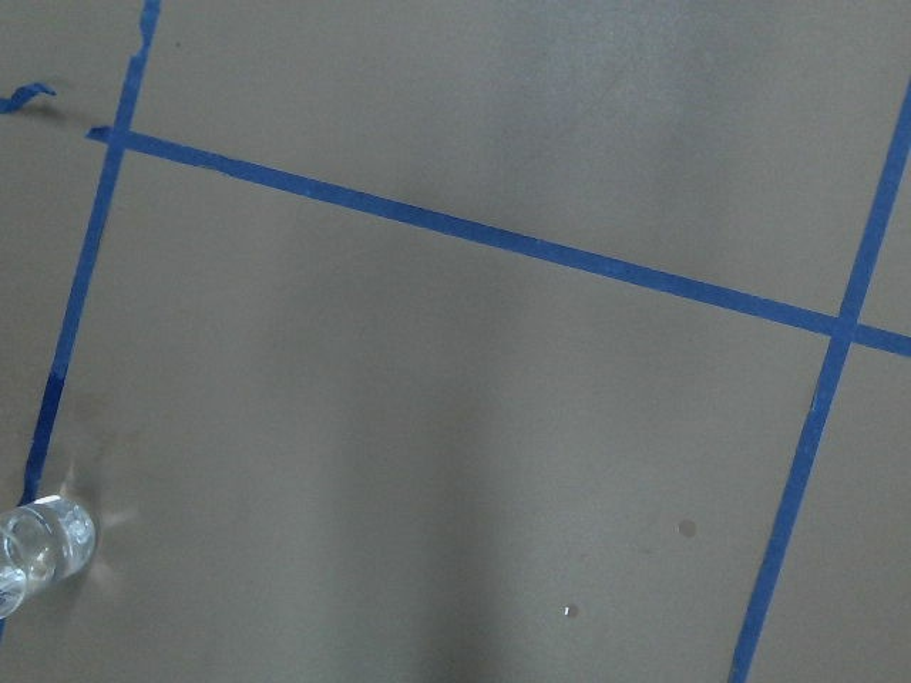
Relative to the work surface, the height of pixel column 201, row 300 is 0 millimetres.
